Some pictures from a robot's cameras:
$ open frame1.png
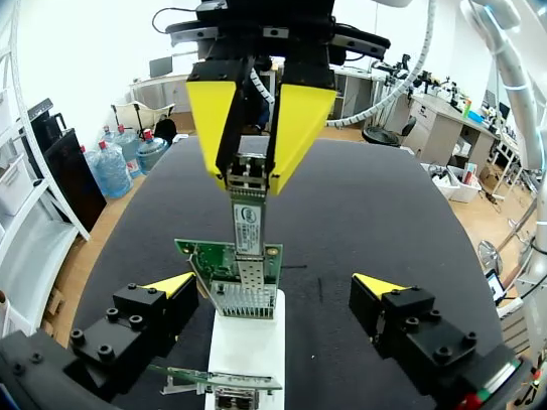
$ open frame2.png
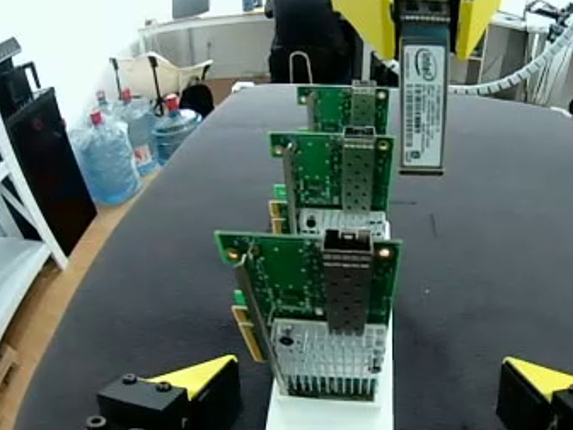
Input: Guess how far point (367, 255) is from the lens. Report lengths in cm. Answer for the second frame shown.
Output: 11.2cm.
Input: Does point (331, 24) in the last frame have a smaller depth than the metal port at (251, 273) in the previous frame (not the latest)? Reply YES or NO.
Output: NO.
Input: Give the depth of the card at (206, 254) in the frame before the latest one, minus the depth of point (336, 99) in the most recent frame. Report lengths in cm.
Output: -11.4cm.
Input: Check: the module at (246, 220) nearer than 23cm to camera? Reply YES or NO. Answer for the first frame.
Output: YES.
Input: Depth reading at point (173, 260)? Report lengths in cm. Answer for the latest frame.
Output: 33.6cm.
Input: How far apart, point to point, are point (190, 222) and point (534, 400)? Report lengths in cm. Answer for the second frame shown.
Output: 35.8cm.
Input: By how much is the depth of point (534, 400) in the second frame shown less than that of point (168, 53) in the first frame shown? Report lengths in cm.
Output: 207.0cm.
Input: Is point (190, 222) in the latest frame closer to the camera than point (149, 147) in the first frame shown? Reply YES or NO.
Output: YES.
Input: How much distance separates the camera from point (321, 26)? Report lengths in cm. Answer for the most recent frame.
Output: 166.3cm.
